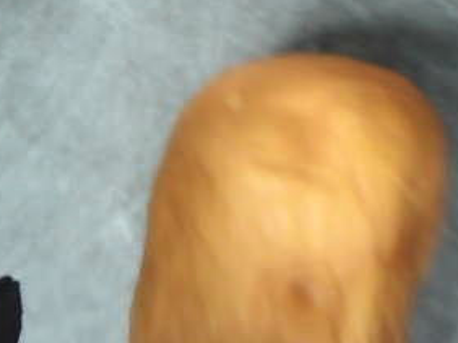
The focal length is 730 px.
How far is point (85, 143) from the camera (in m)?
0.16
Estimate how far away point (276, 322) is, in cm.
10.6
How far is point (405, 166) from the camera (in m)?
0.11
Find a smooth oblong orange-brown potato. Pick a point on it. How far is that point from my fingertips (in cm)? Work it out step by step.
Where the fingertips would meet: at (280, 298), depth ≈ 12.3 cm
Smooth oblong orange-brown potato: at (299, 199), depth ≈ 10.6 cm
Forward = object depth - fingertip depth = 10.6 - 12.3 = -1.7 cm
Right of the fingertips ≈ 0.3 cm
Down from the fingertips ≈ -1.9 cm
Straight-line distance = √(forward² + right² + down²) = √((-1.7)² + 0.3² + (-1.9)²) = 2.6 cm
